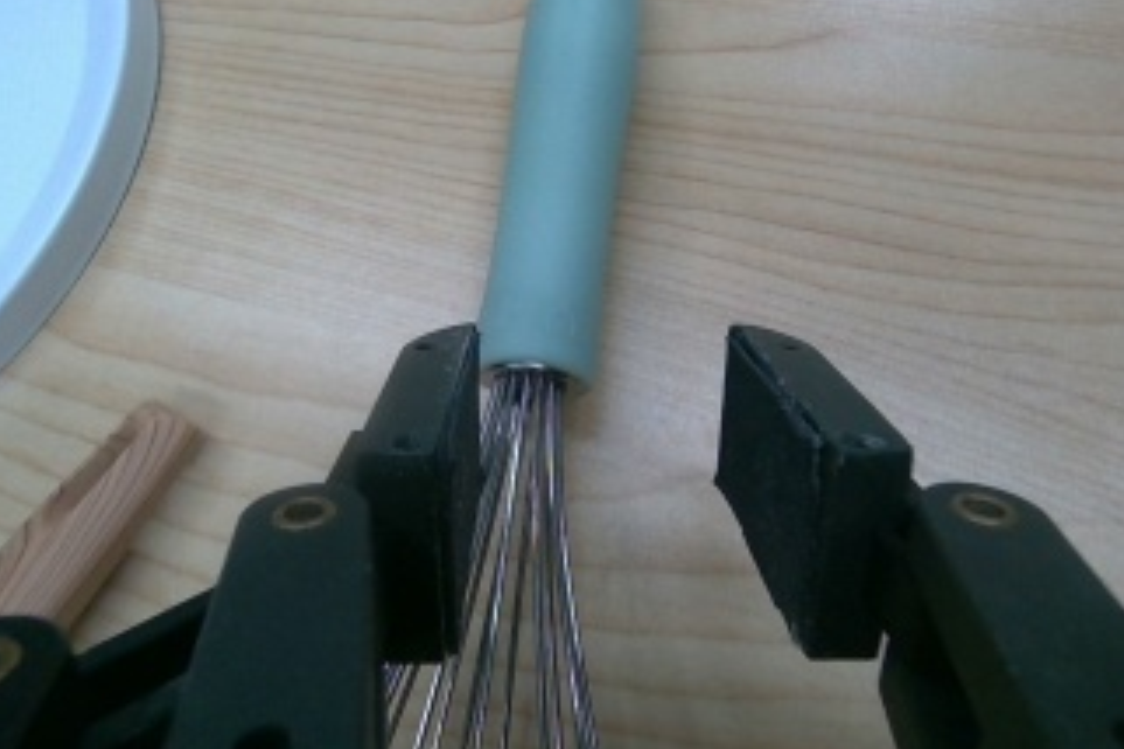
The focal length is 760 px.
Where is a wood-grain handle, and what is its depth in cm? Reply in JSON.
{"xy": [43, 579], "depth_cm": 14.1}
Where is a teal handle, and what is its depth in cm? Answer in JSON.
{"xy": [579, 57], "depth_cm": 15.2}
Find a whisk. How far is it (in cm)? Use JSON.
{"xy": [502, 708], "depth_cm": 13.7}
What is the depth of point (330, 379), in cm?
16.2
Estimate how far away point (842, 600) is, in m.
0.077
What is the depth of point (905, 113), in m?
0.162
